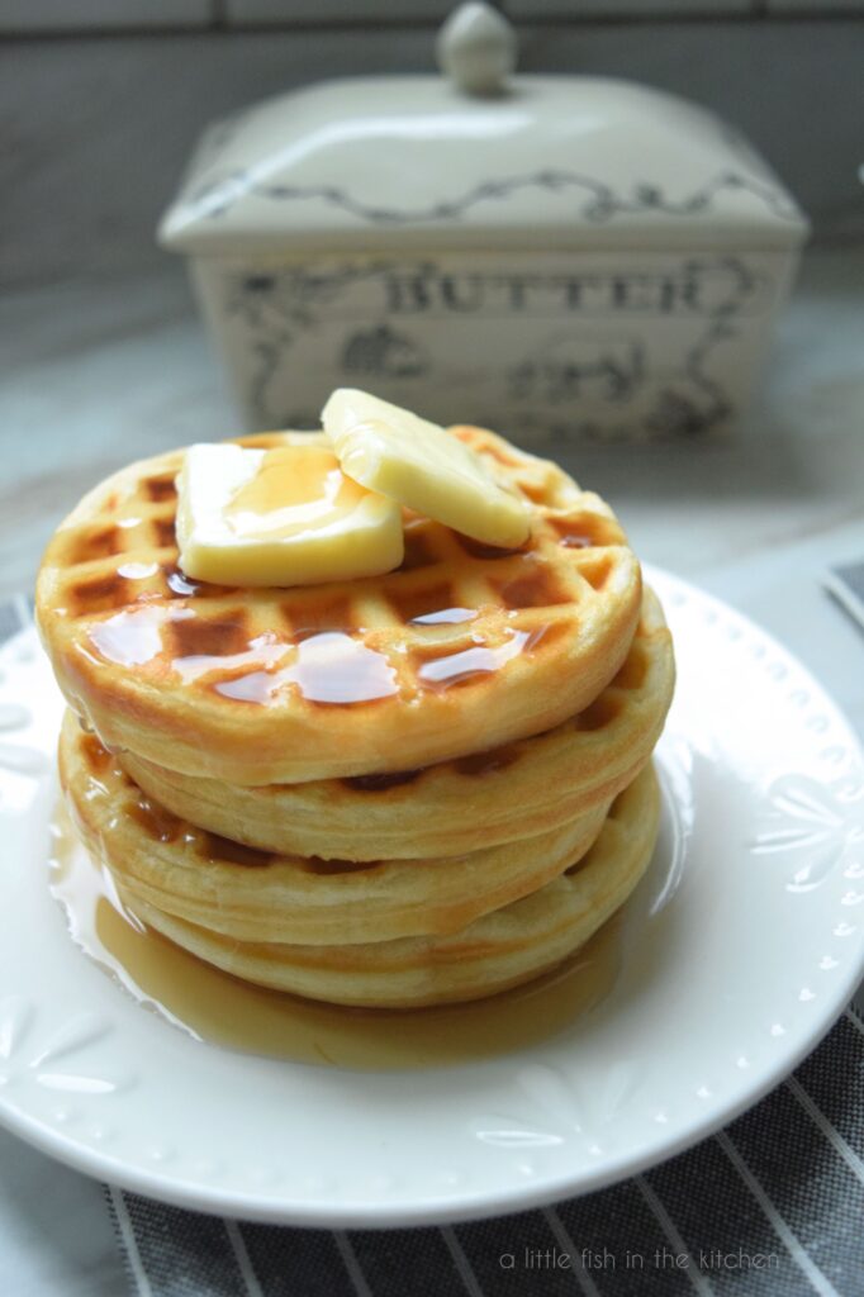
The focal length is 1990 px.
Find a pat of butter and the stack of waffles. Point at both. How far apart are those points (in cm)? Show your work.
Pat of butter: pixel (280, 519), depth ≈ 35.2 cm
Stack of waffles: pixel (364, 744), depth ≈ 32.6 cm
Offset across the image ≈ 4.1 cm
Depth offset = 35.2 - 32.6 = 2.6 cm
Distance = √(offset across the image² + depth offset²) = √(4.1² + 2.6²) = 4.9 cm
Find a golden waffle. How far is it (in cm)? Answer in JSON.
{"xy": [337, 640], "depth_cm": 34.0}
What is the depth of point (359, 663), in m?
0.34
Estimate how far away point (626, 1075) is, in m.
0.33
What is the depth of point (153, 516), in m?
0.38
